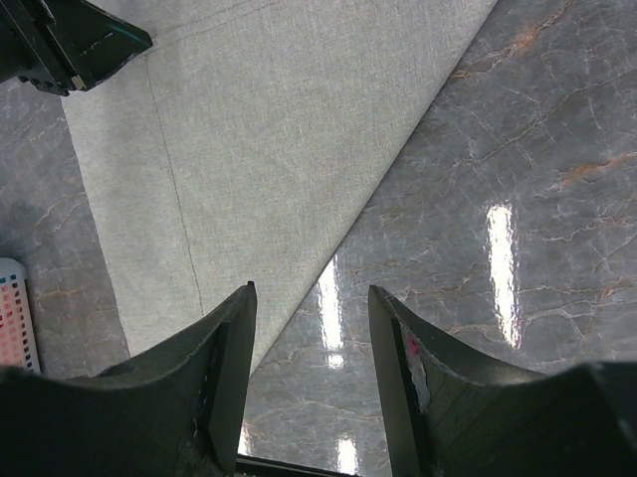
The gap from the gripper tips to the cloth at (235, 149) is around twenty-four centimetres.
